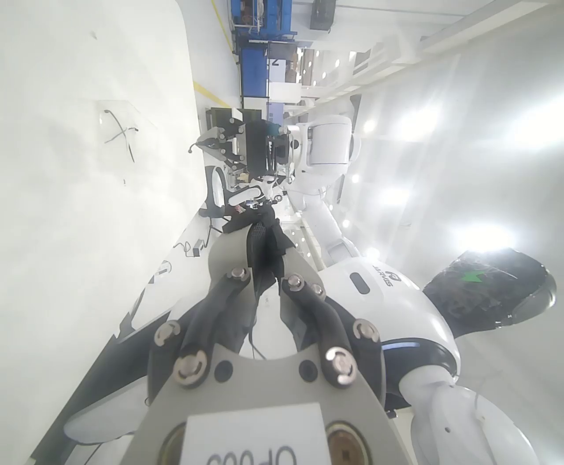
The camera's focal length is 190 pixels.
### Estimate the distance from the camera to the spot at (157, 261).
0.47 metres.

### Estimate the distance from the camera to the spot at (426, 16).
3.80 metres.

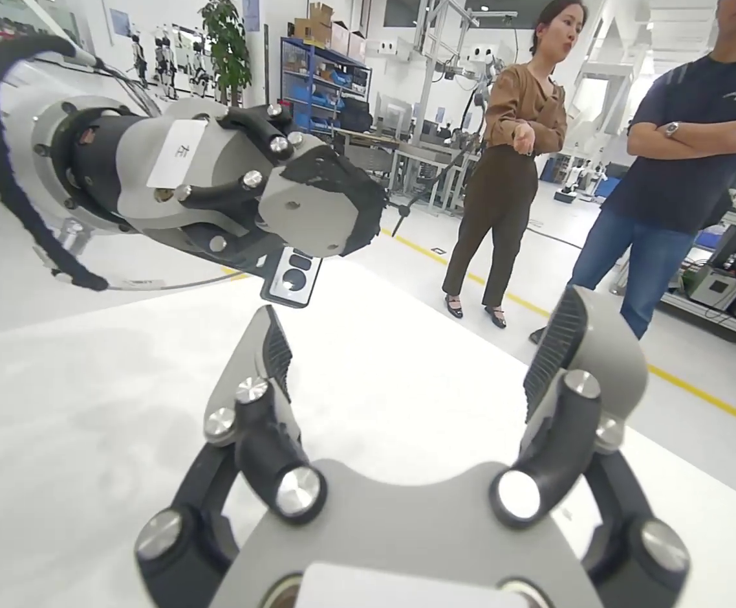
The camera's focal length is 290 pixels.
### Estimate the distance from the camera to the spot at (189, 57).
4.72 metres.

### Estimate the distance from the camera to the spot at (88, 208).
0.18 metres.

